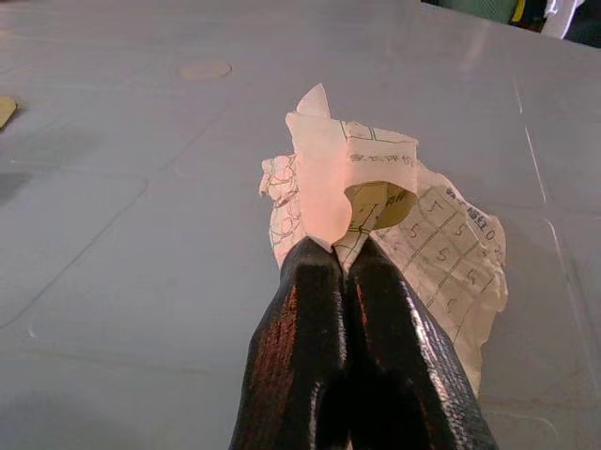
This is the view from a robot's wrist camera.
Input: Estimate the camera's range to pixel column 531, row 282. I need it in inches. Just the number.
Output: 6
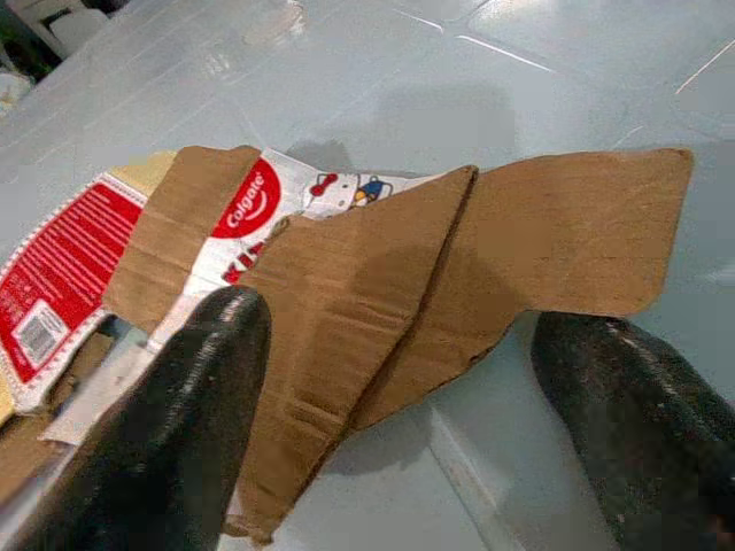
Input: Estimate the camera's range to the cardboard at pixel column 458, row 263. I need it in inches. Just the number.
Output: 4
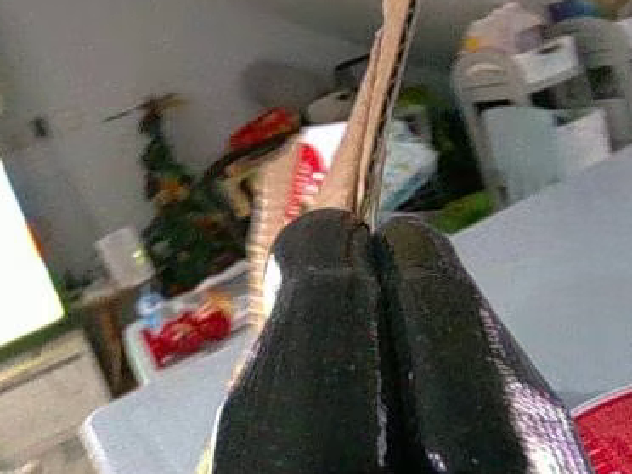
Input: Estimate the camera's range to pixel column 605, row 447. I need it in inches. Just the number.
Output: 11
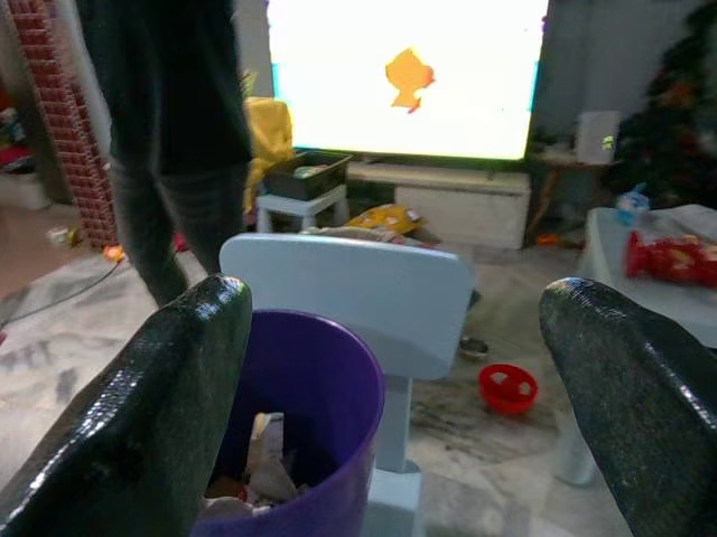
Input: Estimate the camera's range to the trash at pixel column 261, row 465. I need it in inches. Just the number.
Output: 22
